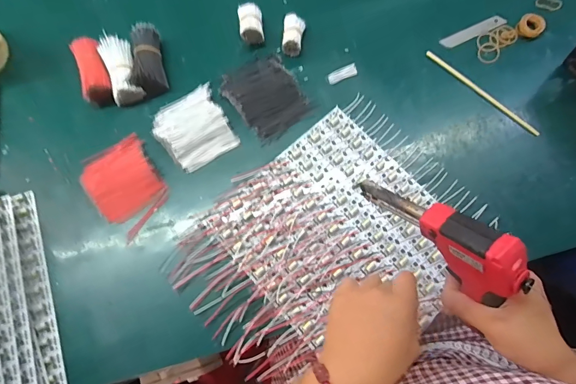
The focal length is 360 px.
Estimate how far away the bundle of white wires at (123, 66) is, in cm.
51.6
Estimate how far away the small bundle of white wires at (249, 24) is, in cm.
52.5
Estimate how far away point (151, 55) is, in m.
0.497
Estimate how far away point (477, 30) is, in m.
0.524
